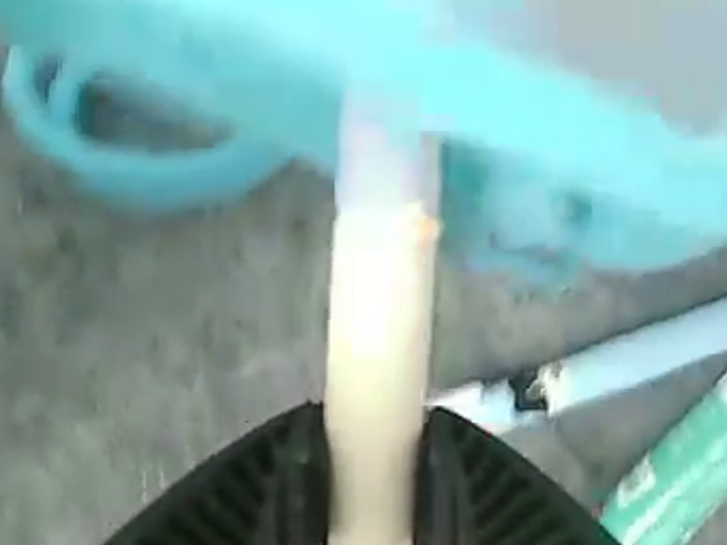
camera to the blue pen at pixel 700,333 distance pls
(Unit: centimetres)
About 21.1 centimetres
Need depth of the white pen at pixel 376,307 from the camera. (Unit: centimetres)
About 12.8 centimetres
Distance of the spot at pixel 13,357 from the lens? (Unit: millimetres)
About 227 millimetres
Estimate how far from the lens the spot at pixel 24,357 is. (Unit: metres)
About 0.227 metres
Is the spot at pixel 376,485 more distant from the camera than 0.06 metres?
Yes
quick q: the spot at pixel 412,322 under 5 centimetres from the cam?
No
